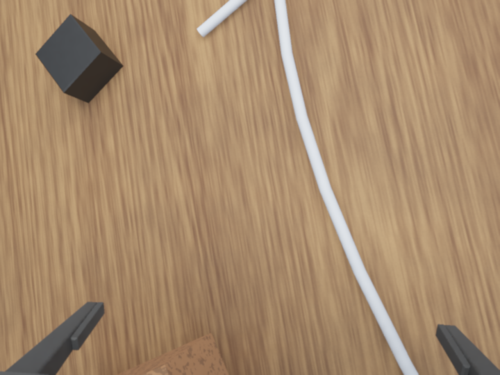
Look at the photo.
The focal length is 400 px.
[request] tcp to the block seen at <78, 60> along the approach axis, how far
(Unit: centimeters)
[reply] Close to 11.1 centimeters.
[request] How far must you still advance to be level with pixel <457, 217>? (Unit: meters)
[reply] It's 0.059 meters.
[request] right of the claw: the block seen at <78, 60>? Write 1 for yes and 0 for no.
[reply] 0
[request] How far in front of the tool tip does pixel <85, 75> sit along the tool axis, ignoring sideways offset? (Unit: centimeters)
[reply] About 11.1 centimeters along the axis.
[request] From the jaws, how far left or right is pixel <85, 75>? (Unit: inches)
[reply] That's 4.1 inches to the left.
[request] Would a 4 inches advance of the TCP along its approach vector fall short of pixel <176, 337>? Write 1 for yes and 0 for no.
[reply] 0
